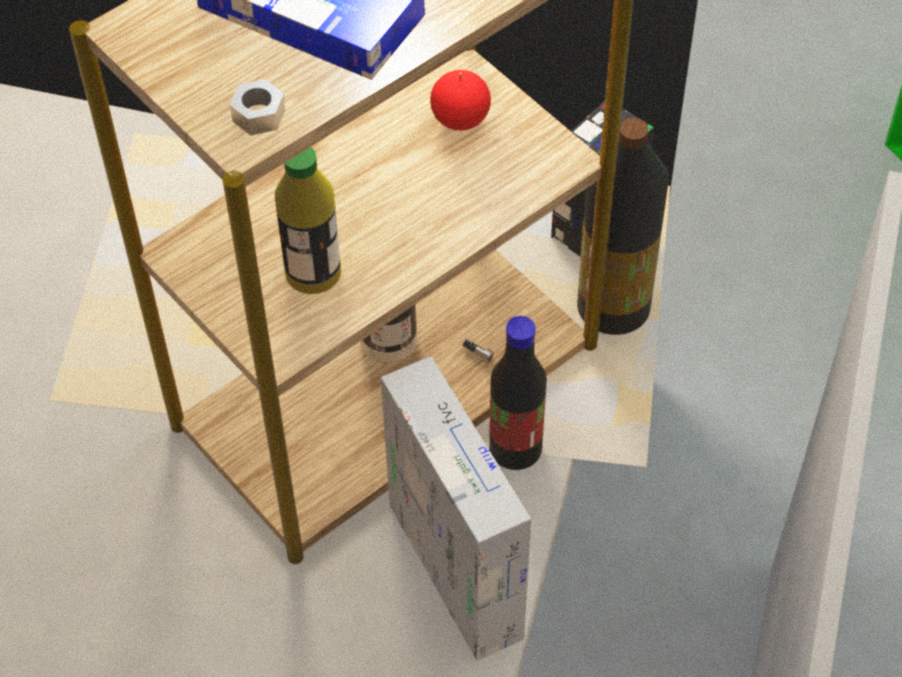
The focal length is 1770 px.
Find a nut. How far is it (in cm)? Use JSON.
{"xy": [254, 98], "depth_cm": 143.8}
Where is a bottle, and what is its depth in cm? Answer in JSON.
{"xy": [307, 226], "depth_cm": 162.9}
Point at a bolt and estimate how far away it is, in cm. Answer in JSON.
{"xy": [479, 351], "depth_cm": 203.1}
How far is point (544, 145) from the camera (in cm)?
182.3
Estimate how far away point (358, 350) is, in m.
2.048
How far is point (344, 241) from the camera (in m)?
1.752
